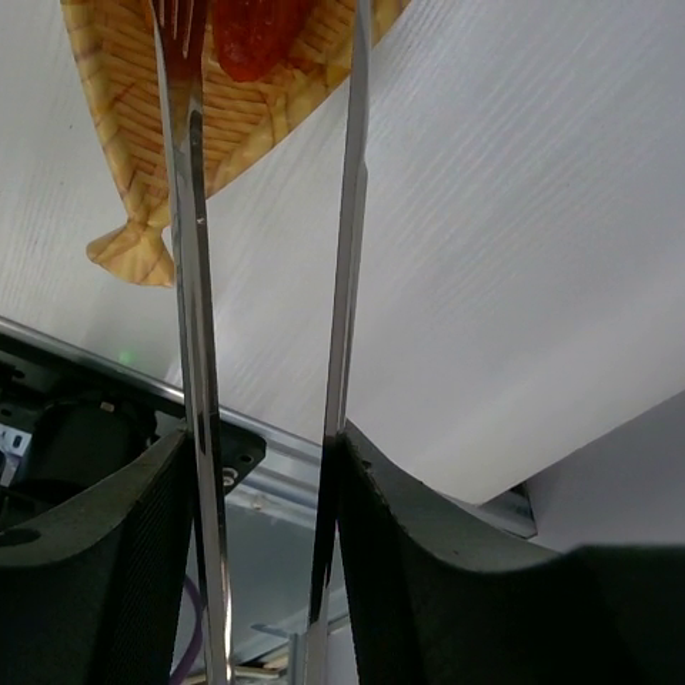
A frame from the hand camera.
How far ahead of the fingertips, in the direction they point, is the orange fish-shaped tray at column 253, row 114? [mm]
approximately 89 mm

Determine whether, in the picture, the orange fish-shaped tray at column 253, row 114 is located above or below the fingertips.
above

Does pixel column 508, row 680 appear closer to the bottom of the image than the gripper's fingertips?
yes

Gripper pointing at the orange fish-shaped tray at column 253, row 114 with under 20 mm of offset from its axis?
no

